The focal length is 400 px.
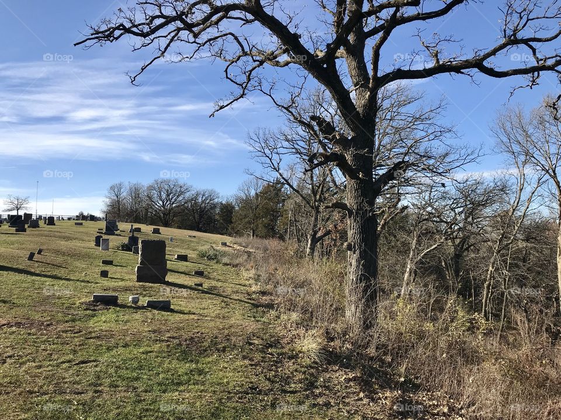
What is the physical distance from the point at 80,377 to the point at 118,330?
2102 mm

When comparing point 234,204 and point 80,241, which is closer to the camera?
point 80,241

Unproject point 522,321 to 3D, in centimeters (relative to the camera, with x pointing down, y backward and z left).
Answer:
(404, -1438, -880)

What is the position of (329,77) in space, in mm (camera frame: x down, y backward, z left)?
(-2753, -8234, -1015)

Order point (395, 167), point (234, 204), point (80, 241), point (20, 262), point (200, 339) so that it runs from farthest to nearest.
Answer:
point (234, 204)
point (80, 241)
point (20, 262)
point (395, 167)
point (200, 339)

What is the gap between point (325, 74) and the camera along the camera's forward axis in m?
8.19

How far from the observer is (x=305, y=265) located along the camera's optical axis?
51.7 ft

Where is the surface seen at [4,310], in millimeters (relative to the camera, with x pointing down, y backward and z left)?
(2057, -8125, 5667)

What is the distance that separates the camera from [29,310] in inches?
327

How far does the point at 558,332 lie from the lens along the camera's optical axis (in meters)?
17.2

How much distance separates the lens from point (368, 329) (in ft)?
27.8

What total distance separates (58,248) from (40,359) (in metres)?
13.6

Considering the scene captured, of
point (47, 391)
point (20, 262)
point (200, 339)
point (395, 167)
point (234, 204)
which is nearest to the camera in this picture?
point (47, 391)

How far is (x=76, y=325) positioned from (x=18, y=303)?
2147mm

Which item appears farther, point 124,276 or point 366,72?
point 124,276

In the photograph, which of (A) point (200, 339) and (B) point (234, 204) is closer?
(A) point (200, 339)

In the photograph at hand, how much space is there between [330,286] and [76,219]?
49.6 metres

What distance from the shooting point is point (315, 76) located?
27.1 ft

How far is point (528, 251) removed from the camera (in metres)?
24.3

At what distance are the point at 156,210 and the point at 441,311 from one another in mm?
69231

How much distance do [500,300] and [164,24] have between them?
2532cm

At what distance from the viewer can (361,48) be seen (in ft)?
29.7

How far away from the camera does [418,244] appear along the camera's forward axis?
25.0 m
